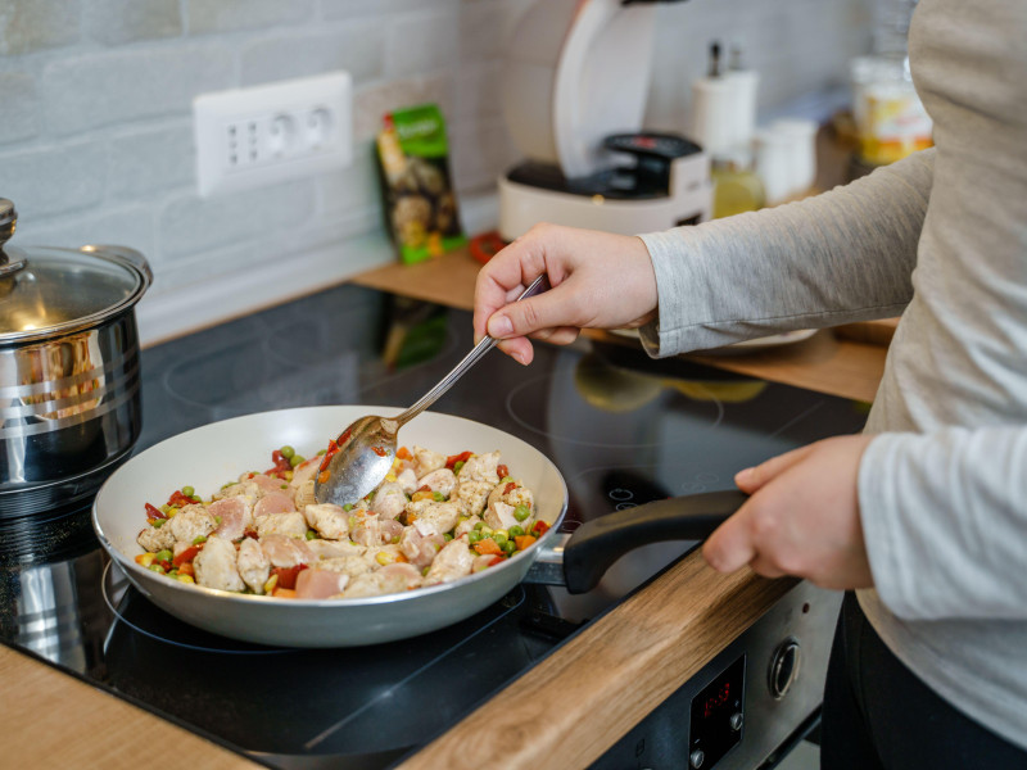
Q: Judge whether the cooked food in pan at (344,539) lies more than 700 mm away from the camera.
A: Yes.
Q: Judge whether the green snack bag lies more than 3000 mm away from the camera.
A: No.
Q: Judge whether the shirt sleeve at (792,262) lies more than 1900 mm away from the camera.
A: No.
